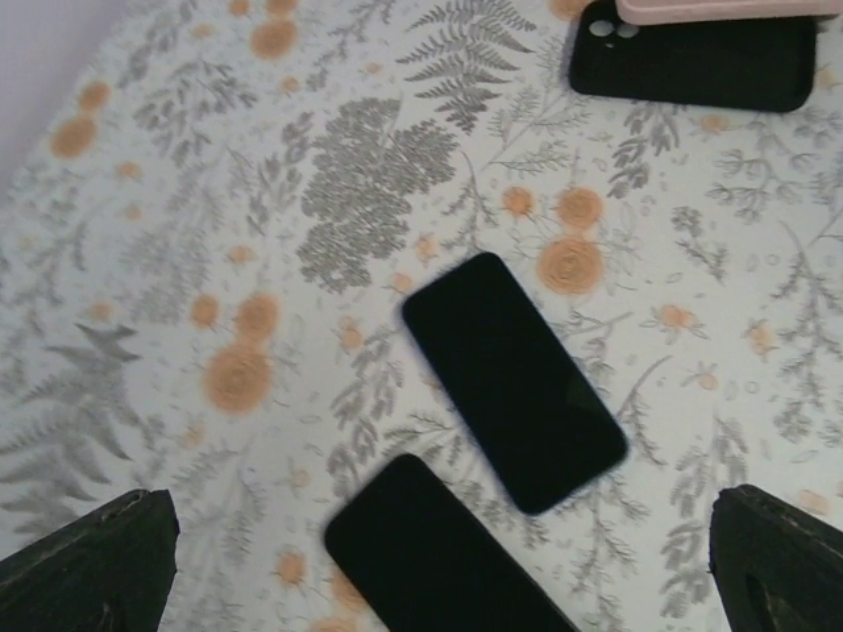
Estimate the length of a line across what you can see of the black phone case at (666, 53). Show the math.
Actual span ≈ 15.3 cm
Endpoints: (575, 46), (814, 66)
Span in the image = √((814 − 575)² + (66 − 46)²) = 240 px
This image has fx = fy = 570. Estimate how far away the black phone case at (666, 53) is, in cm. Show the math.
Depth = focal length × actual span ÷ span in the image = 570 × 15.3 ÷ 240 = 36.3 cm
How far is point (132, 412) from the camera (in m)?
0.367
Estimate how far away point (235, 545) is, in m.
0.327
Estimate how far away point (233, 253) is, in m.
0.396
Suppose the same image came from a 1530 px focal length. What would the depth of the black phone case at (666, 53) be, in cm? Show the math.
Depth = focal length × actual span ÷ span in the image = 1530 × 15.3 ÷ 240 = 97.5 cm
